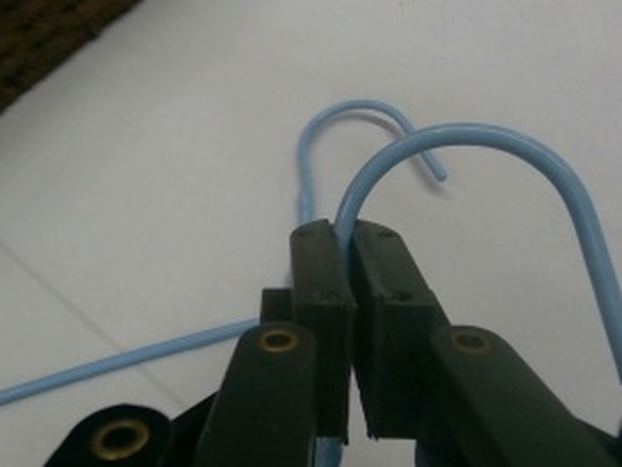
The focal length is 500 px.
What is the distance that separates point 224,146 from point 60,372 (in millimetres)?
115

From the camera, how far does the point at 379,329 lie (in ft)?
0.250

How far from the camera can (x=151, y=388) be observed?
0.577 feet

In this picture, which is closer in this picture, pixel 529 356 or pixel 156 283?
pixel 529 356

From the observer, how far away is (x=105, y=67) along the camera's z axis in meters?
0.260

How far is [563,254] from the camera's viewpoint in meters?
0.186

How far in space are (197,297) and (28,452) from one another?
0.259 ft

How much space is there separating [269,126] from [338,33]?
6.8 cm

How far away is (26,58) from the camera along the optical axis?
247 mm

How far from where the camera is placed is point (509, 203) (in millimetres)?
198

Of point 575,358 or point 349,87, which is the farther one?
point 349,87

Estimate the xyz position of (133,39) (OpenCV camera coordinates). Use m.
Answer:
(-0.097, -0.106, 0.268)

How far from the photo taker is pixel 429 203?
0.660ft

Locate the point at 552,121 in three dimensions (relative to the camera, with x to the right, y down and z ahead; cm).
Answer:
(10.3, -4.8, 21.5)

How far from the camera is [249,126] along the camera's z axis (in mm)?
231

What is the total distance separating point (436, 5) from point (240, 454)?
0.260 meters

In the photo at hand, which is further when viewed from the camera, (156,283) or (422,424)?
(156,283)
